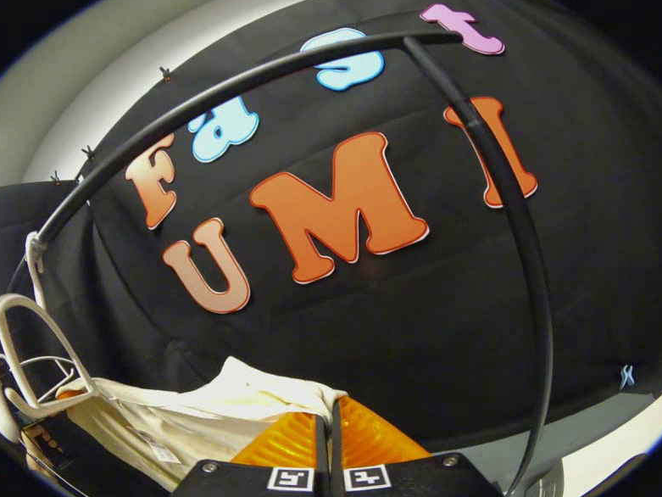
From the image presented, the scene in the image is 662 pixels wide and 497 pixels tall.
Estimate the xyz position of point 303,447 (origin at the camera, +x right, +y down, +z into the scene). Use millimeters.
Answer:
(-11, 91, 80)

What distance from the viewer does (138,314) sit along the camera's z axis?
0.878 meters

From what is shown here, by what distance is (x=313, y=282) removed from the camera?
73.1 centimetres

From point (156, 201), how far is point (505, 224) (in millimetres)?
1094

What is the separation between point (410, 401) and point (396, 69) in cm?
116.1

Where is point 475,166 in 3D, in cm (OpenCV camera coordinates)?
(35.2, -23.2, 56.3)

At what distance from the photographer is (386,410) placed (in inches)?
31.30

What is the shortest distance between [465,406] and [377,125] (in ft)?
3.477

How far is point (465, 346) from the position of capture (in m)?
0.675

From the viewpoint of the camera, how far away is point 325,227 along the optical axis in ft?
2.210

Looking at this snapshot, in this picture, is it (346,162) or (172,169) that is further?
(172,169)

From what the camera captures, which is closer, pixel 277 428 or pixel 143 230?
pixel 277 428

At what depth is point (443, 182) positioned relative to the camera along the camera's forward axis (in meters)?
0.592

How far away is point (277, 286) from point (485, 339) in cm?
64.6

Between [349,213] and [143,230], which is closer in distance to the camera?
[349,213]

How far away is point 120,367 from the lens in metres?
0.673

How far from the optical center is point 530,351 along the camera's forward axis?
62.4 centimetres

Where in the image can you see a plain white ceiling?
(57, 81)
